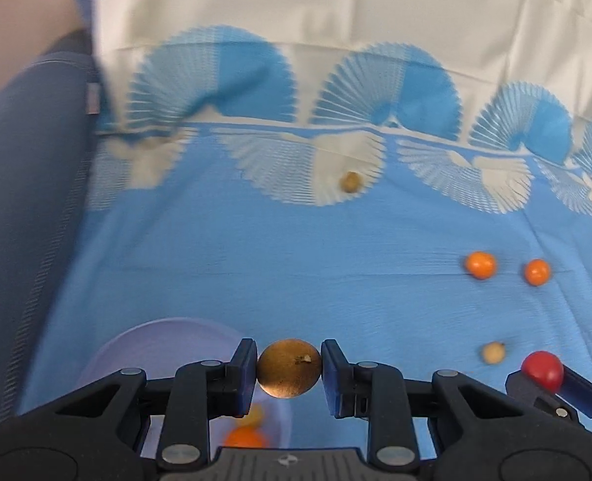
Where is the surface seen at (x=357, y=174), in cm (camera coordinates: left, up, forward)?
(-8.4, 9.1, 49.2)

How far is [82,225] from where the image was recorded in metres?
0.425

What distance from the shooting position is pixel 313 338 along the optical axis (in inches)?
14.04

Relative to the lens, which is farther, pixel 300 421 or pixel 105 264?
pixel 105 264

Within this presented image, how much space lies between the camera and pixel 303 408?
1.011 ft

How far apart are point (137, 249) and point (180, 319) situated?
0.120 metres

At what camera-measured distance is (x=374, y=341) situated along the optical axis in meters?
0.360

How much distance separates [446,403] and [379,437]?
2.5cm

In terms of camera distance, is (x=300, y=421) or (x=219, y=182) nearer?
(x=300, y=421)

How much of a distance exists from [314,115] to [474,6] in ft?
1.105

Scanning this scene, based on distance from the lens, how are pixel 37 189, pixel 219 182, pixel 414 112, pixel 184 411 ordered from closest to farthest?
1. pixel 184 411
2. pixel 37 189
3. pixel 219 182
4. pixel 414 112

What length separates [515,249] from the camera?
17.93 inches

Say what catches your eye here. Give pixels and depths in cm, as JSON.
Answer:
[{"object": "pale bowl", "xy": [143, 339], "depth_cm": 31.5}, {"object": "small tan fruit", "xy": [493, 352], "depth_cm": 33.9}, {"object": "round brown fruit", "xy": [288, 368], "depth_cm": 12.7}]

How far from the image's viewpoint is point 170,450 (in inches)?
2.32

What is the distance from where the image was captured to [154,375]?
0.303m

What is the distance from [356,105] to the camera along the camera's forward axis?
21.34 inches

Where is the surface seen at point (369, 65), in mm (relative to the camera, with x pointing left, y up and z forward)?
(-113, 270, 511)

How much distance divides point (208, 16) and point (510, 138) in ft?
1.832
